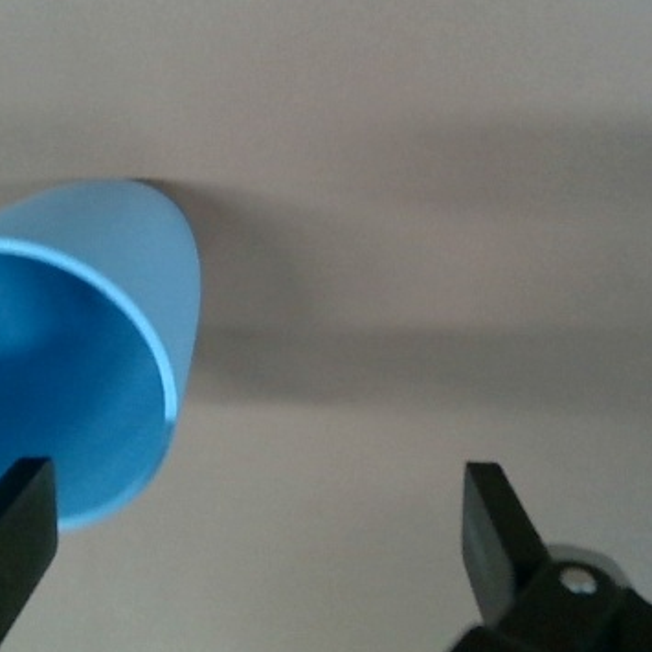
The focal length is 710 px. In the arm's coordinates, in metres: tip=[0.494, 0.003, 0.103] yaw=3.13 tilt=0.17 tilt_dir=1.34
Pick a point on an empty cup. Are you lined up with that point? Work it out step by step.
Empty cup: at (33, 349)
Spot straight below the gripper: (291, 300)
Error right in the image ≈ -0.085 m
Error up in the image ≈ -0.004 m
Image right, in the arm's axes = (cos(yaw), sin(yaw)) = (cos(3.13), sin(3.13)) = (-1.000, 0.012)
Image up, in the arm's axes = (-sin(yaw), cos(yaw)) = (-0.012, -1.000)
Move = error right × image right + error up × image up = -0.085 × (-1.000, 0.012) + (-0.004) × (-0.012, -1.000) = (0.085, 0.003) m
New position = tip + move = (0.494, 0.003) + (0.085, 0.003) = (0.579, 0.006) m
Distance to move = √(0.085² + 0.003²) = 0.085 m
Lined up (within 0.02 m)? 0.085 ≥ 0.02, so no
